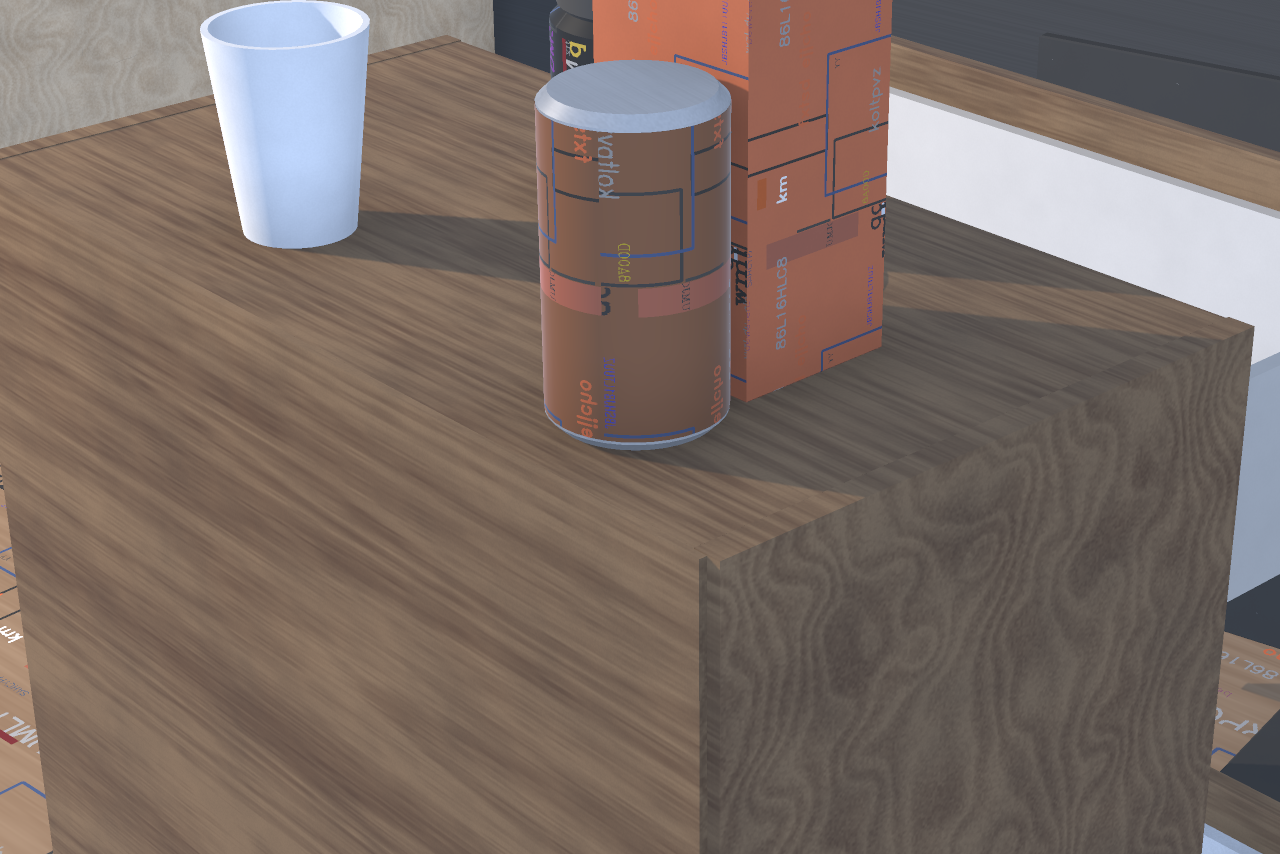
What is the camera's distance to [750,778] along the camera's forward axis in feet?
2.82

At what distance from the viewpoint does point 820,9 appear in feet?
2.88

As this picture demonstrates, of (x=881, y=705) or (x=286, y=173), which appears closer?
(x=881, y=705)

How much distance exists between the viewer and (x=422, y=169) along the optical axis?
114.2 cm

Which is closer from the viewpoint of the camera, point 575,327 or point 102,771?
point 575,327

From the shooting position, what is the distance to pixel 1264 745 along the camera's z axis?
148.2 centimetres

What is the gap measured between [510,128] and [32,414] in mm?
257

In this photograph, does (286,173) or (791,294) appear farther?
(286,173)

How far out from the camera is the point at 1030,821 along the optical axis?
98.3 cm

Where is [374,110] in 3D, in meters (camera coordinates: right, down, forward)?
(-0.126, -0.150, 1.217)

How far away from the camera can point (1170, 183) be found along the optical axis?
4.010 feet

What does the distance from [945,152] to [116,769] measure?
522mm

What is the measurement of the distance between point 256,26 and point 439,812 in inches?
13.23

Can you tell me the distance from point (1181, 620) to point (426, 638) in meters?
0.30

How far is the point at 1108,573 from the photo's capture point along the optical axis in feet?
3.16

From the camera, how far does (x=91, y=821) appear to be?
1.27m

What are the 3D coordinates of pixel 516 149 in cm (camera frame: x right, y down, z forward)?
(-5.6, -12.6, 116.5)
